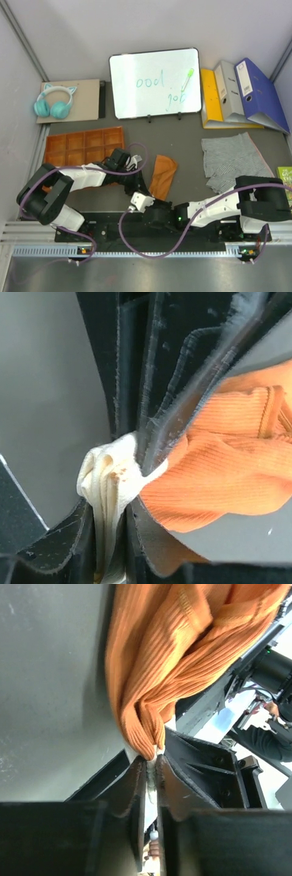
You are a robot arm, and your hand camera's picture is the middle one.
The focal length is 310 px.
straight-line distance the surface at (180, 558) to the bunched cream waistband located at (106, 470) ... 46 millimeters.
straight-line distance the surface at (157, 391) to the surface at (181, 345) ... 17 millimeters.
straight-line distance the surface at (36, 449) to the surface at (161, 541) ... 79 millimeters.
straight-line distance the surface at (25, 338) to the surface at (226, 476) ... 121 millimeters.
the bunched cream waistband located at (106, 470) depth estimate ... 109 millimeters.
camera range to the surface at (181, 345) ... 73 millimeters.
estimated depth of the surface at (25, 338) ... 135 millimeters.
